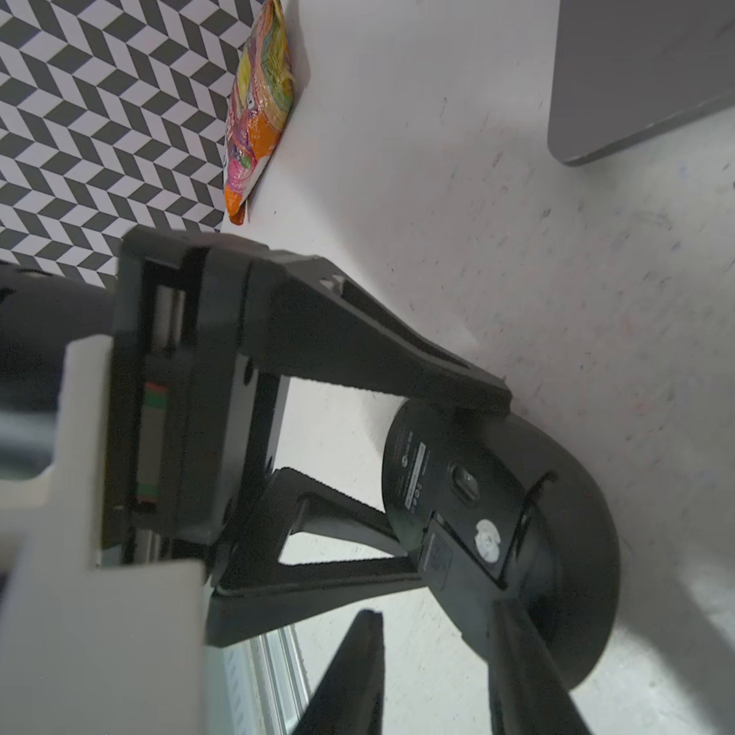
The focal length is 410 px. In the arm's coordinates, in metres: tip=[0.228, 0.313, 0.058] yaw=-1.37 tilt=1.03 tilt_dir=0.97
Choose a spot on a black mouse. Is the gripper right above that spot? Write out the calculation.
Black mouse: pixel (571, 509)
Going straight down, the gripper lands at: (487, 592)
Offset right in the picture ≈ 0.023 m
Offset up in the picture ≈ 0.022 m
Picture right, in the arm's axes = (cos(yaw), sin(yaw)) = (cos(-1.37), sin(-1.37)) = (0.199, -0.980)
Picture up, in the arm's axes = (-sin(yaw), cos(yaw)) = (0.980, 0.199)
Move = offset right * picture right + offset up * picture up = 0.023 * (0.199, -0.980) + 0.022 * (0.980, 0.199) = (0.026, -0.018) m
New position = tip + move = (0.228, 0.313) + (0.026, -0.018) = (0.254, 0.295) m
Length of the move = sqrt(0.026^2 + (-0.018)^2) = 0.032 m
Lined up (within 0.02 m)? 0.032 >= 0.02, so no
